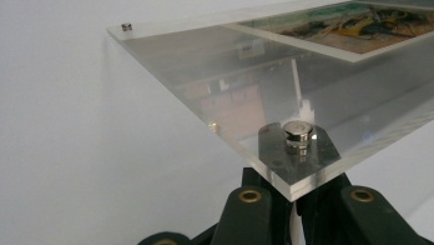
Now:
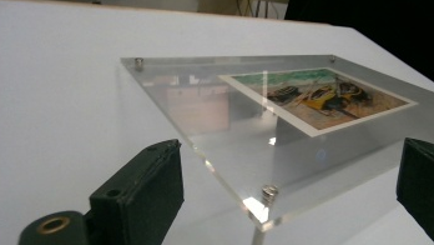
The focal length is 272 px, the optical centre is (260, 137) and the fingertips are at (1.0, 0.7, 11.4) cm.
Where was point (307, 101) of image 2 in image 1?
[338, 31]
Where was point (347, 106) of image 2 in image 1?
[394, 28]
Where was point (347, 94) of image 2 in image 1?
[390, 18]
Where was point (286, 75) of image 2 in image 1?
[305, 14]
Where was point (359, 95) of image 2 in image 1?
[407, 17]
